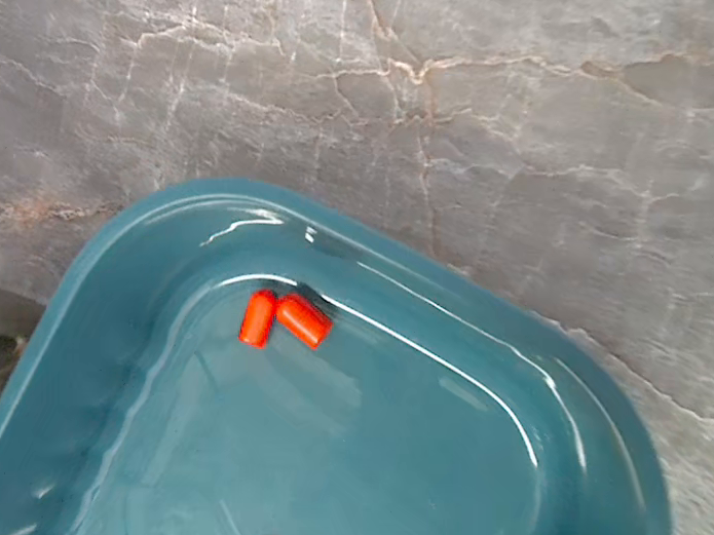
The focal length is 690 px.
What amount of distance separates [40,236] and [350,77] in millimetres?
128

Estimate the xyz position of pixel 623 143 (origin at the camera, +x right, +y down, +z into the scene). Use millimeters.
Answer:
(87, -39, 247)

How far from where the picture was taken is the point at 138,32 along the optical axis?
0.843 feet

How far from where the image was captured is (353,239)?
178mm

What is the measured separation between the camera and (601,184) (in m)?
0.25

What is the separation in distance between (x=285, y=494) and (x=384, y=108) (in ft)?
0.43

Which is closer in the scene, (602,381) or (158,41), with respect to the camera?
(602,381)

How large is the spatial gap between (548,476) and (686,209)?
3.68 inches

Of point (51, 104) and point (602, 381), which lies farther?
point (51, 104)

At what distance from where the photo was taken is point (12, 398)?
0.572 feet

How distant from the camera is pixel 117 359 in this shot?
217 millimetres

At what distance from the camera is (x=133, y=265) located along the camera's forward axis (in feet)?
0.65

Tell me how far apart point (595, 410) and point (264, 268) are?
0.12 meters

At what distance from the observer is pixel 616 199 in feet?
0.80

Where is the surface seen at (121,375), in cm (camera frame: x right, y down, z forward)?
(-8.1, 3.4, 22.6)

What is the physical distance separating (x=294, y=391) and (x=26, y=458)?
0.09 meters

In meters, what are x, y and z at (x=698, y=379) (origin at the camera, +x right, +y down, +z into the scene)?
(0.107, 0.034, 0.238)

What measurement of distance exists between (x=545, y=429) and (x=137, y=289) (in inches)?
5.37

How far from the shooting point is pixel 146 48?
0.840 feet

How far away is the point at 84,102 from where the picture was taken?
0.834 feet
